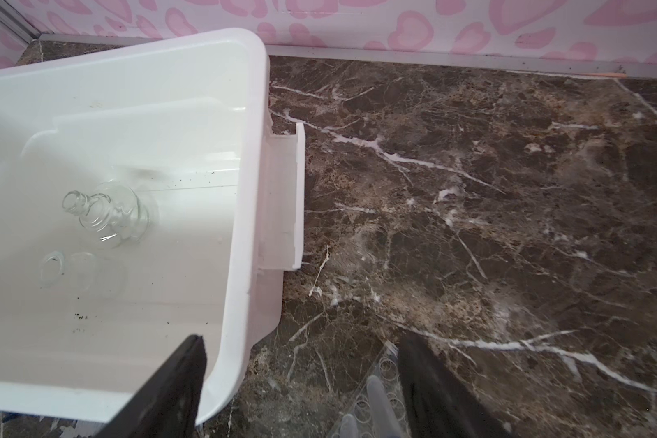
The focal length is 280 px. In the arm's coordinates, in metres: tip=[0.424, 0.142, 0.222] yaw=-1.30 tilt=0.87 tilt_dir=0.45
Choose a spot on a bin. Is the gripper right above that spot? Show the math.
Bin: at (248, 158)
Going straight down, the gripper lands at: (338, 325)
Offset right in the picture ≈ -0.037 m
Offset up in the picture ≈ 0.092 m
Picture right, in the arm's axes = (cos(yaw), sin(yaw)) = (cos(-1.30), sin(-1.30)) = (0.267, -0.964)
Picture up, in the arm's axes = (-sin(yaw), cos(yaw)) = (0.964, 0.267)
Move = offset right × picture right + offset up × picture up = -0.037 × (0.267, -0.964) + 0.092 × (0.964, 0.267) = (0.079, 0.060) m
Goal = tip + move = (0.424, 0.142) + (0.079, 0.060) = (0.503, 0.202) m
Distance to move = √(0.079² + 0.060²) = 0.099 m
Lined up (within 0.02 m)? 0.099 ≥ 0.02, so no
